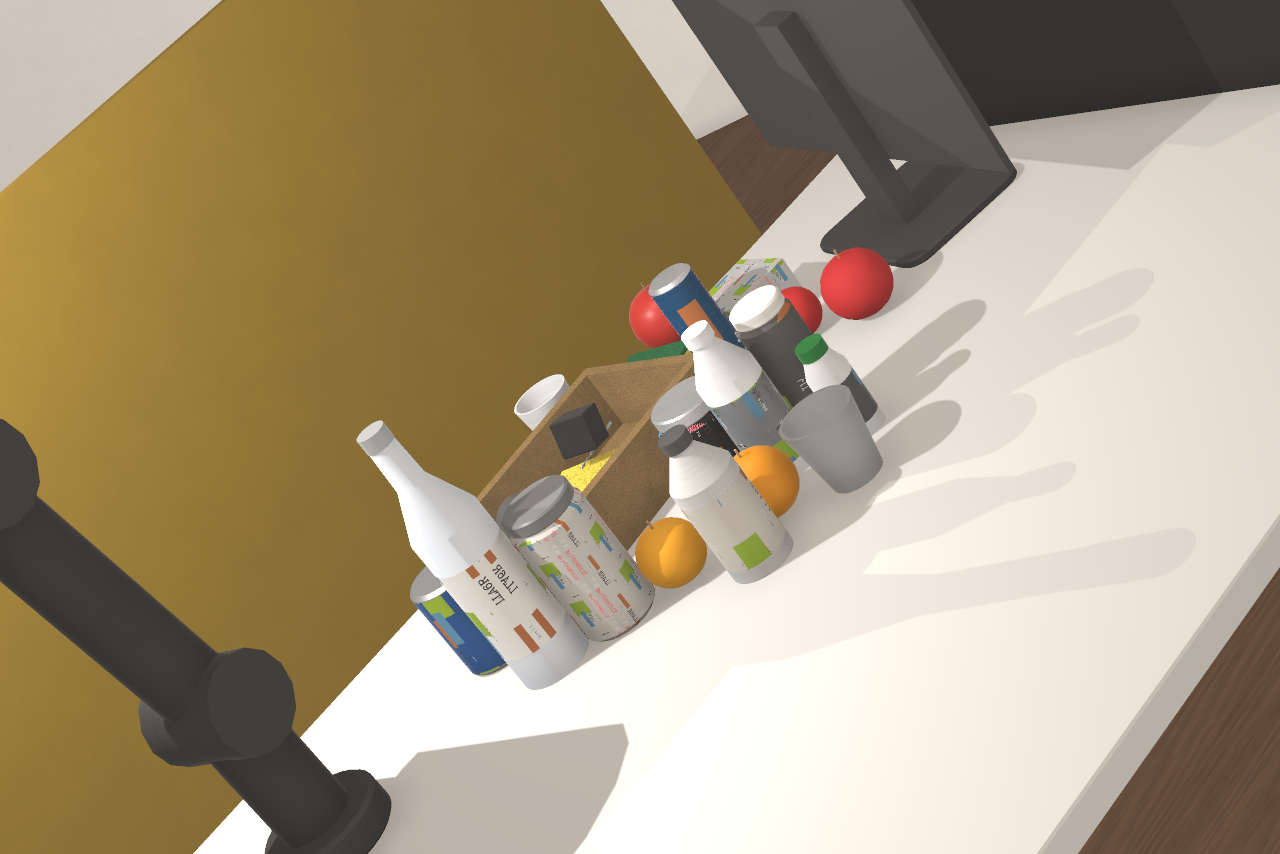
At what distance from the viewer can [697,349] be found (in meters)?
2.135

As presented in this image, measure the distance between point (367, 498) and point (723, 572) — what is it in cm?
75.9

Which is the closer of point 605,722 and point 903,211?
point 605,722

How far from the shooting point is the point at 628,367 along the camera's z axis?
95.80 inches

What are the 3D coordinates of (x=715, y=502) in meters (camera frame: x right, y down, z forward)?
(0.068, 0.068, 2.026)

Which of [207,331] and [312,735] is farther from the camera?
[207,331]

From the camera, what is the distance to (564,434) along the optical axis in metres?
2.359

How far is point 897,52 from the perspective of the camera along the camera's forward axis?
7.360 feet

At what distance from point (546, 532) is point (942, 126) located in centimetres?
59.9

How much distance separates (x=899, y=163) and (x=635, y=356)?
1.284 ft

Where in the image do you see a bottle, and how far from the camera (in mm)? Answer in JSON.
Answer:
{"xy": [738, 392], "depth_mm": 2137}

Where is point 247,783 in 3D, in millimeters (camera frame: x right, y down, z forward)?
(-360, 327, 2066)

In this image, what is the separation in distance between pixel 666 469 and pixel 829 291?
252 millimetres

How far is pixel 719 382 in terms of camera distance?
2135 millimetres

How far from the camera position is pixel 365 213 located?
2746 millimetres

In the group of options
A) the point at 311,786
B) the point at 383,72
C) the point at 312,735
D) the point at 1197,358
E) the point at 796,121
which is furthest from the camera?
the point at 383,72

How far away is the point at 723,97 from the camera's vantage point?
5218mm

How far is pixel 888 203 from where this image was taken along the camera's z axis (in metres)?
2.462
